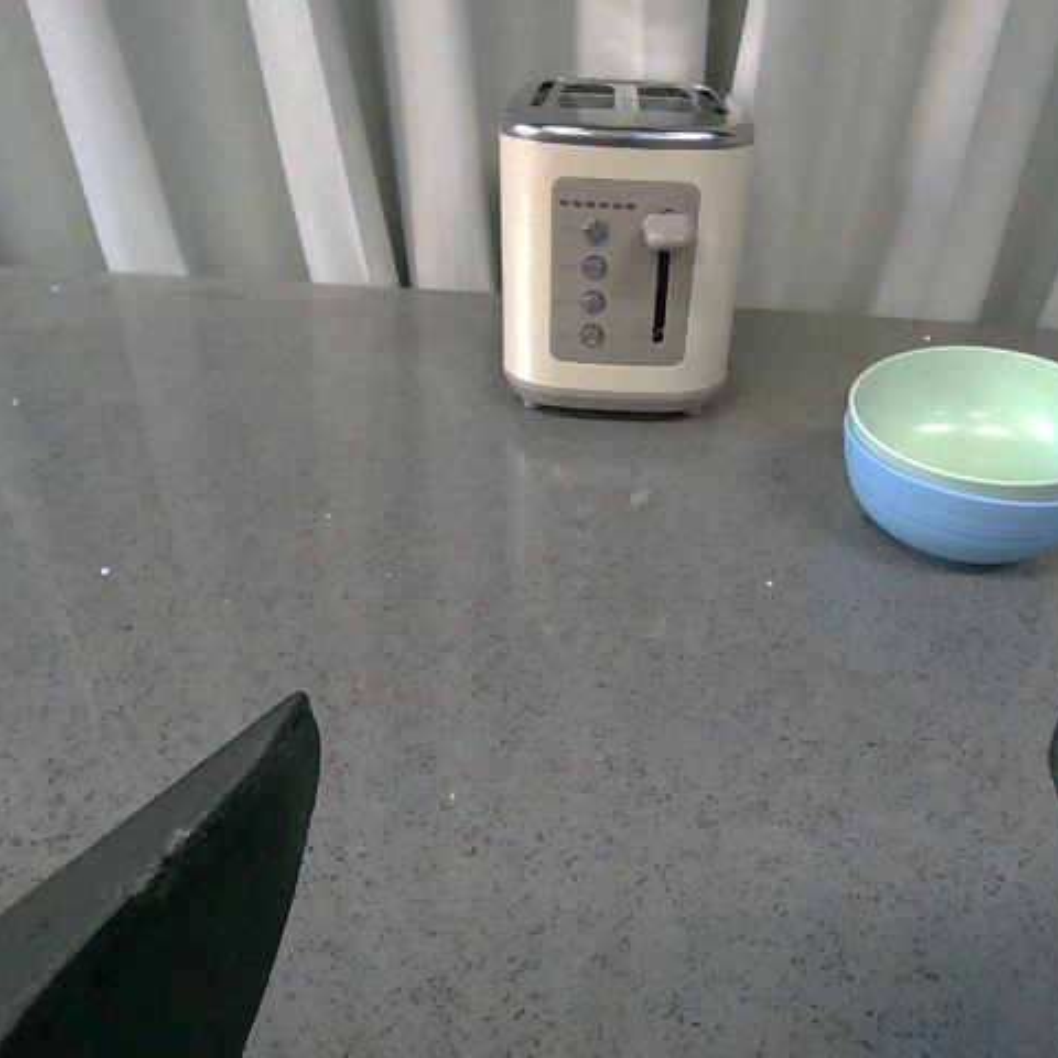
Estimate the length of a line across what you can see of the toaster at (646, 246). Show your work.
Actual span ≈ 14.0 cm
Edge pixels: (503, 240), (738, 250)
Span in pixels = √((738 - 503)² + (250 - 240)²) = 235 px
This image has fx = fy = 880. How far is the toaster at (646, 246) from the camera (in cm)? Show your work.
Depth = focal length · actual span / span in pixels = 880 · 14.0 / 235 = 52.4 cm
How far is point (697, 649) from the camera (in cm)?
39.0
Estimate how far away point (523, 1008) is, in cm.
25.3
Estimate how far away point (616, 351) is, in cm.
54.2
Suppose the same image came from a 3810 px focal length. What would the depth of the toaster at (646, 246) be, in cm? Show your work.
Depth = focal length · actual span / span in pixels = 3810 · 14.0 / 235 = 227.0 cm
